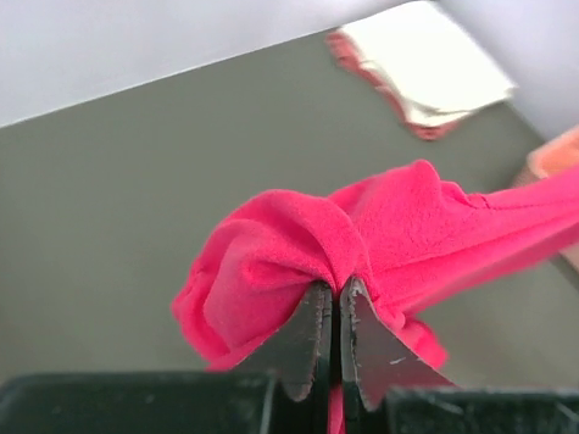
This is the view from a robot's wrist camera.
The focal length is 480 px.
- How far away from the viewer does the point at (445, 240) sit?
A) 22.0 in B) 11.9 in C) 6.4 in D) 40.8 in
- C
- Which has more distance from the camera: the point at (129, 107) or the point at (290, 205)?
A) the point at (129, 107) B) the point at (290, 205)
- A
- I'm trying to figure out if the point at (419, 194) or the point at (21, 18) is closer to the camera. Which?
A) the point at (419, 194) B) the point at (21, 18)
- A
